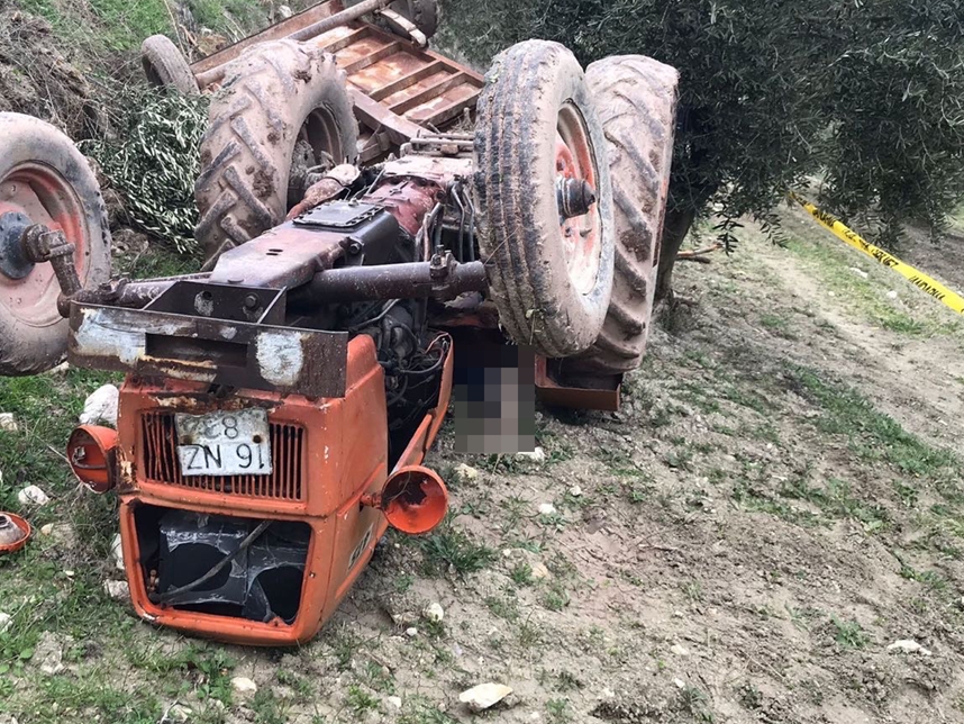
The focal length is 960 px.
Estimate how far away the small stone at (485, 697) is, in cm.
294.3
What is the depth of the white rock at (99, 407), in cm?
395.7
